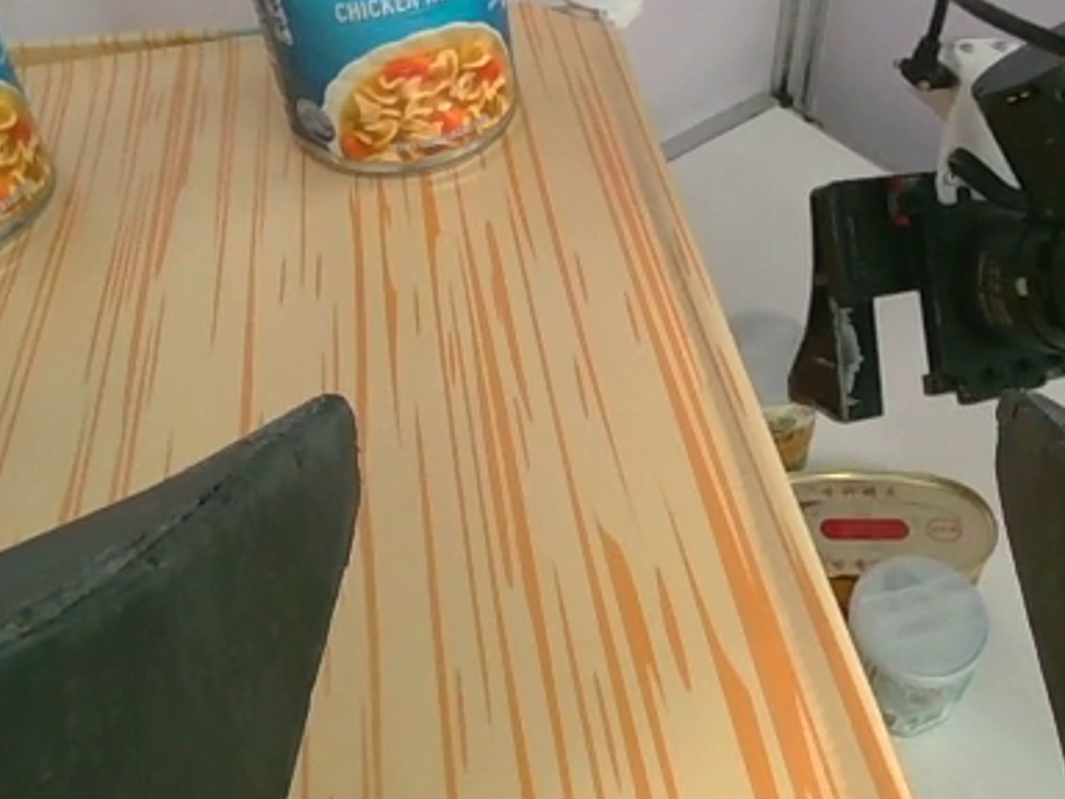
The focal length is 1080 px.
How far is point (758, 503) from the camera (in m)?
0.275
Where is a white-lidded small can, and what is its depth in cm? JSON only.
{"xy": [919, 625], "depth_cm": 52.9}
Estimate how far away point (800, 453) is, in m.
0.653
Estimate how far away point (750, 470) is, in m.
0.282
